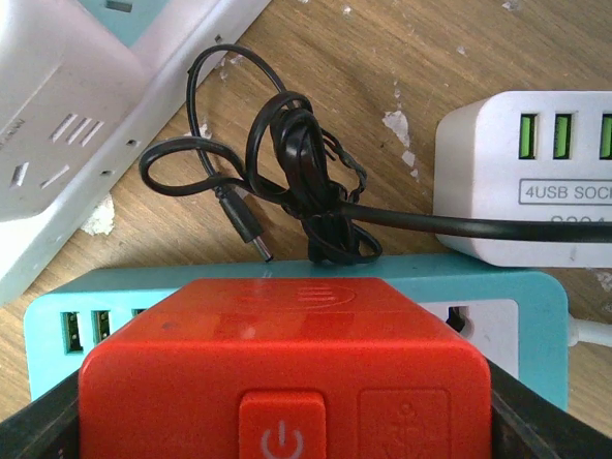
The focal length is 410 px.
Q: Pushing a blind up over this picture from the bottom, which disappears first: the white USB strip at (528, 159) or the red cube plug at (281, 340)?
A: The red cube plug
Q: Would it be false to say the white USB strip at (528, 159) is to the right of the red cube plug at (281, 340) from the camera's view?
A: No
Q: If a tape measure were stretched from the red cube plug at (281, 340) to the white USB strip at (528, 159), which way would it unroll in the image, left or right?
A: Right
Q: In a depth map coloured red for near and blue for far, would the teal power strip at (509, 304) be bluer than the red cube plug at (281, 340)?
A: Yes
